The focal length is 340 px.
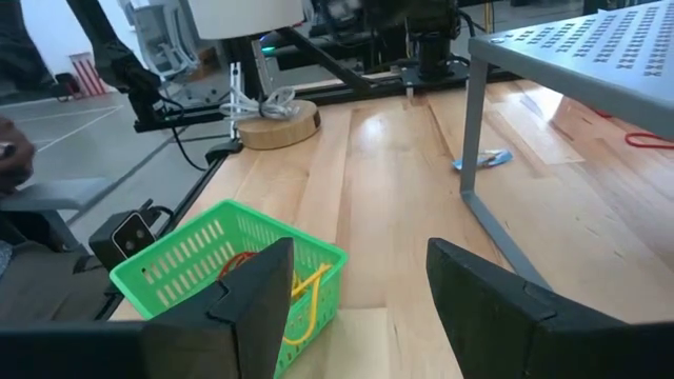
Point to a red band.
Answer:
(642,139)

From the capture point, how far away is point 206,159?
0.564m

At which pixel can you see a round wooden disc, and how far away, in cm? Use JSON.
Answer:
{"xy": [276, 125], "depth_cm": 53.7}

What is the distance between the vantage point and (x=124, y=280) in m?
0.252

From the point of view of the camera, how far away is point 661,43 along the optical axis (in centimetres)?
19.2

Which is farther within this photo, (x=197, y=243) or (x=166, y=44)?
(x=166, y=44)

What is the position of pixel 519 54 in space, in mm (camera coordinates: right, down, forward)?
(121, -90, 221)

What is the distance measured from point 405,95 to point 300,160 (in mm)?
285

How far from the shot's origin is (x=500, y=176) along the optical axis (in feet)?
1.237

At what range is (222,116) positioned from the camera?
2.344ft

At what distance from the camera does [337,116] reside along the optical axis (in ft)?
2.022

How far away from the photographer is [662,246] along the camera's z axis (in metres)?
0.263

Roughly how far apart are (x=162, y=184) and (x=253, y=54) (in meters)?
2.016

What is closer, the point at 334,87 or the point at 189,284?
the point at 189,284

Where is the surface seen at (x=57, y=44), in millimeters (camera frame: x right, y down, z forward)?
(-3392, -1802, 4144)

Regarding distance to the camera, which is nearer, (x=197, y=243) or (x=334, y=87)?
(x=197, y=243)

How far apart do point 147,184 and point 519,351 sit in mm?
2687

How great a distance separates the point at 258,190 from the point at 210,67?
438.0 centimetres

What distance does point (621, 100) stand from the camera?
0.488ft
